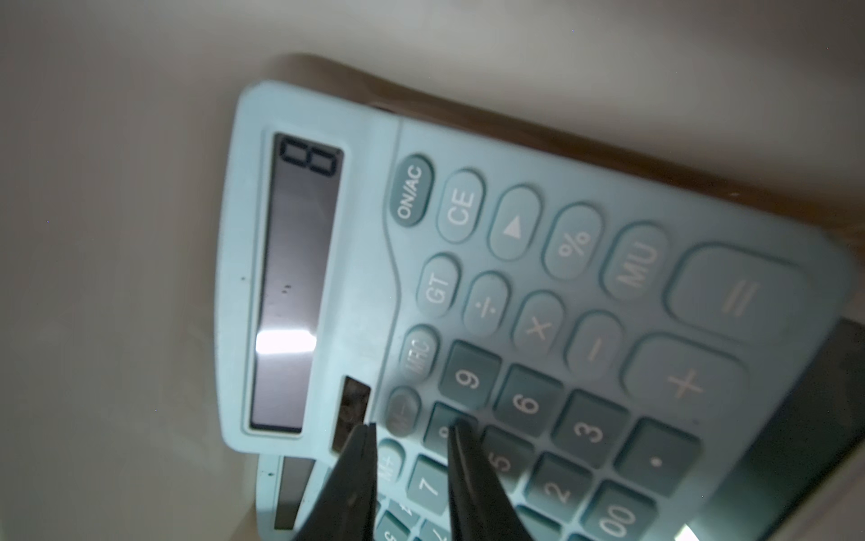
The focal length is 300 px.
**Question:** How much should the hand move in the plane at right angles to the fingers to point right at the top calculator at (539, 281)? (Unit: millimeters)
**Answer:** 31 millimeters to the right, 50 millimeters up

**Question:** Tell me how much farther the gripper must advance to line up with the top calculator at (539, 281). (Unit: millimeters)
**Answer:** approx. 7 millimeters

